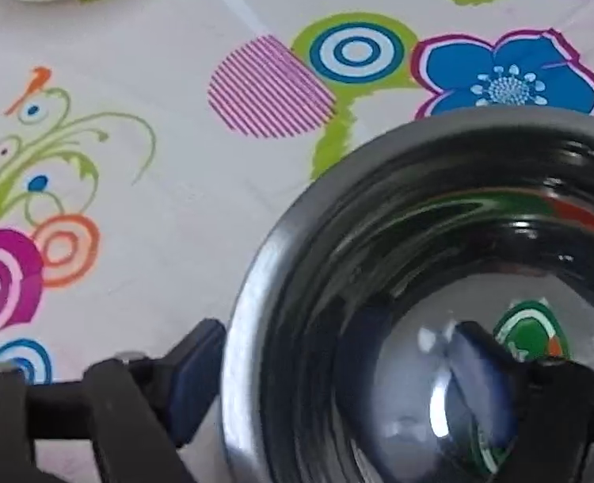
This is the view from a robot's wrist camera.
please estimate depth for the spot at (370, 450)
about 146 mm

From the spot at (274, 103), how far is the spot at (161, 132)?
about 46 mm

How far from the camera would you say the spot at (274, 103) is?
about 227 mm

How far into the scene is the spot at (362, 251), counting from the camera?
about 144 mm

